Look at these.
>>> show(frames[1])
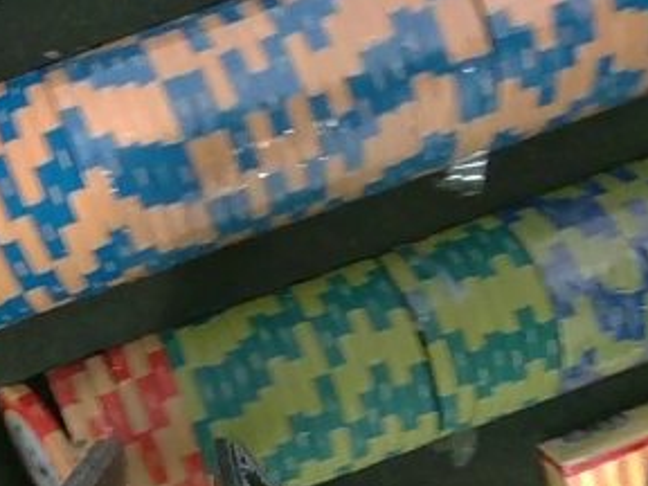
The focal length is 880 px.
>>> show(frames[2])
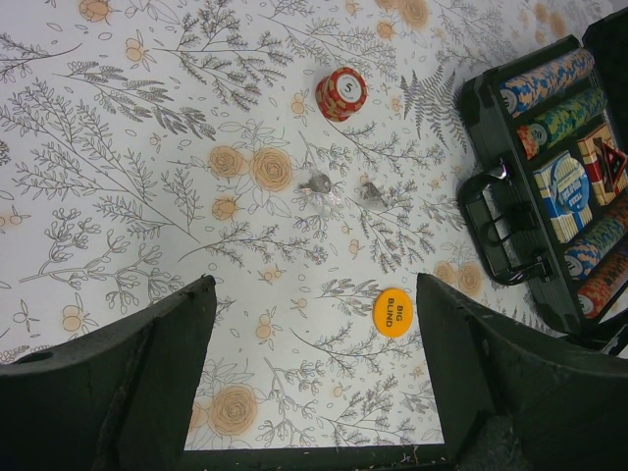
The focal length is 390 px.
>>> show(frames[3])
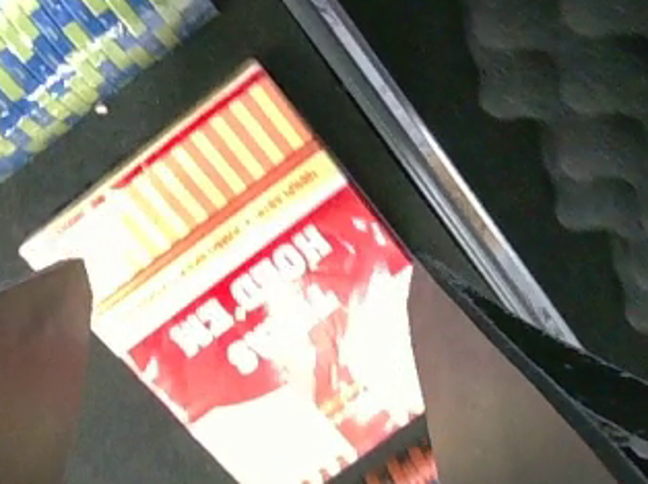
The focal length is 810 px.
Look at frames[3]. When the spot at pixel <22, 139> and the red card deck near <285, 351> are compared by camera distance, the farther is the red card deck near <285, 351>.
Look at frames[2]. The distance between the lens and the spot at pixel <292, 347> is 33 centimeters.
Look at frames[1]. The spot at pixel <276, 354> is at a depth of 16 centimeters.
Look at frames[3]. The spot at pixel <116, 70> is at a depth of 16 centimeters.
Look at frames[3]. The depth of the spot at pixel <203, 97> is 17 centimeters.
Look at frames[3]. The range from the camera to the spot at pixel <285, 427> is 19 centimeters.
